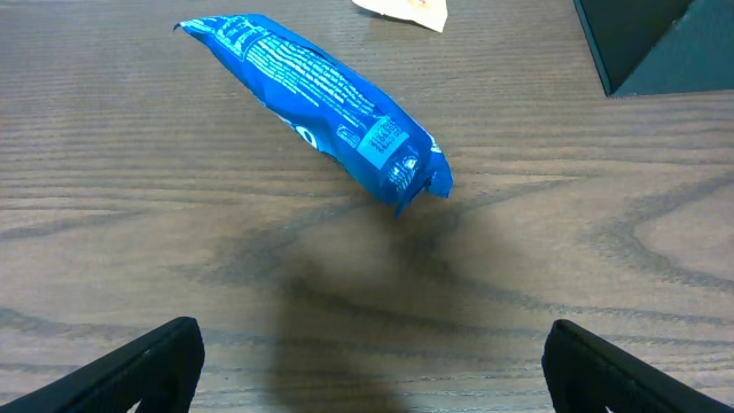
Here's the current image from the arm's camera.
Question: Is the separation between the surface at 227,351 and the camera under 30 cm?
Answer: yes

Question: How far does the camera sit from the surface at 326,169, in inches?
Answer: roughly 8.8 in

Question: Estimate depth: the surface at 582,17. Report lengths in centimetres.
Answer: roughly 26.0 cm

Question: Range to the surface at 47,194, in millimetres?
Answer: roughly 223 mm

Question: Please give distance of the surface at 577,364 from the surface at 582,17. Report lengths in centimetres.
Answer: roughly 26.7 cm

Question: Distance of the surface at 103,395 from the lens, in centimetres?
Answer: roughly 6.6 cm

